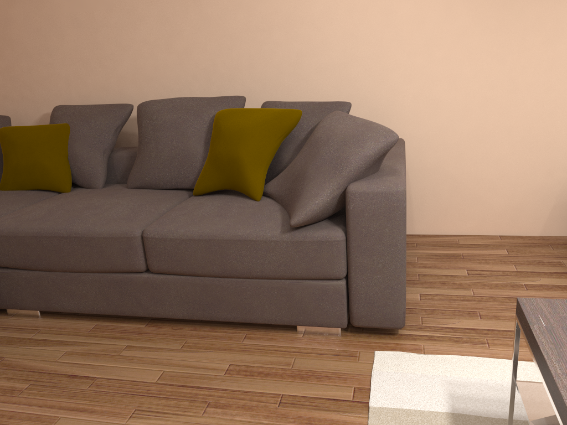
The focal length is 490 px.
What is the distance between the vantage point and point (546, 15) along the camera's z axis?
3.01 meters

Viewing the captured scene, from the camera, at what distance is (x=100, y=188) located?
3334 mm

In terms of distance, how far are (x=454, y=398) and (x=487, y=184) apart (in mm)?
1916

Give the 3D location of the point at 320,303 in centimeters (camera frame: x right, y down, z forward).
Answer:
(18, 44, 235)

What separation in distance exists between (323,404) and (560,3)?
9.00ft

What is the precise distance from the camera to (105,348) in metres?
2.44

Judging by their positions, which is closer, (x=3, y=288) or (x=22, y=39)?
(x=3, y=288)

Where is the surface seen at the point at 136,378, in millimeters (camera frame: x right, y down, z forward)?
(-655, 741, 2187)

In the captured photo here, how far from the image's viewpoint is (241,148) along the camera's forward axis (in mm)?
2693

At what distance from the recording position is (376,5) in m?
3.21

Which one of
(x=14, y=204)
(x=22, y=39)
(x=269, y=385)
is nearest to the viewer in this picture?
(x=269, y=385)

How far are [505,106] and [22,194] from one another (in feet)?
10.6

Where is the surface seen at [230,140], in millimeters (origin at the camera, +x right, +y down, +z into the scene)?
(-300, -402, 2756)

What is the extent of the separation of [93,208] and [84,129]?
0.90m

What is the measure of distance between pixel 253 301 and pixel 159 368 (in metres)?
0.53

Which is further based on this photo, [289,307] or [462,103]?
[462,103]

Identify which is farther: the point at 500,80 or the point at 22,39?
the point at 22,39

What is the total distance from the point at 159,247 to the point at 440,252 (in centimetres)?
187

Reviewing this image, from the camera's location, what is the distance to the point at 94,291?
2.63 meters

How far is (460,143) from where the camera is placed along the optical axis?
3.36m

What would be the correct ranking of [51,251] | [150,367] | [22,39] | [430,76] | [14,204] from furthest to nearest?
[22,39] > [430,76] > [14,204] > [51,251] > [150,367]

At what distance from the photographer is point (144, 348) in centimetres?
241

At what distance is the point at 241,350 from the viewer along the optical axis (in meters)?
2.34
